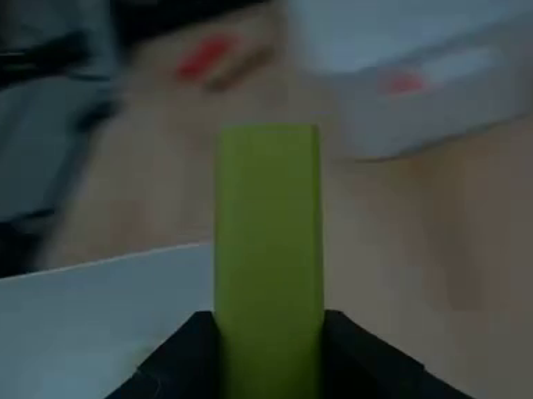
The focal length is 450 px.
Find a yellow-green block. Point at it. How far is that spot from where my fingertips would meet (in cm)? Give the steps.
Where the fingertips would meet: at (268, 329), depth ≈ 10.9 cm
Yellow-green block: at (269, 231), depth ≈ 9.7 cm
Forward = object depth − fingertip depth = 9.7 − 10.9 = -1.2 cm
Right of the fingertips ≈ -0.1 cm
Down from the fingertips ≈ -2.3 cm
Distance = √(forward² + right² + down²) = √((-1.2)² + (-0.1)² + (-2.3)²) = 2.6 cm
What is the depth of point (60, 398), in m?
0.297
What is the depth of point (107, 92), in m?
0.574
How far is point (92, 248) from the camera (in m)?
0.393
